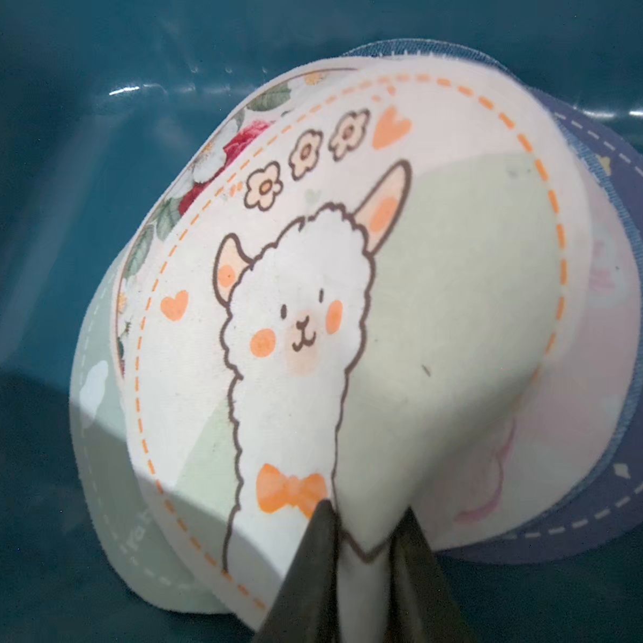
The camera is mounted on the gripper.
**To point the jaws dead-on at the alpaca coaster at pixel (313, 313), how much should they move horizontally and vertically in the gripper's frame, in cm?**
You'd move 1.8 cm left and 3.9 cm up.

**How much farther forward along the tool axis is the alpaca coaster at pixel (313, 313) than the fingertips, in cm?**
About 3.8 cm.

